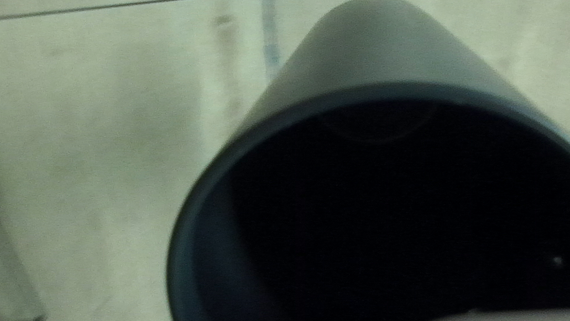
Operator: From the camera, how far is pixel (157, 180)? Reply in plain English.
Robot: Around 356mm.
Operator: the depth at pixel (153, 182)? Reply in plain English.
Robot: The depth is 355mm.
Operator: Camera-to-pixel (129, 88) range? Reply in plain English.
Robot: The depth is 325mm.
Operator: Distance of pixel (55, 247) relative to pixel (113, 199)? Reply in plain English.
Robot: approx 46mm
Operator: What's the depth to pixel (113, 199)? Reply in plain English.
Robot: 353mm from the camera.
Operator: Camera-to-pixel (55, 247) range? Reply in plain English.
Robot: It's roughly 357mm from the lens.
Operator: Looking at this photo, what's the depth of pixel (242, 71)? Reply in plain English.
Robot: Around 339mm.
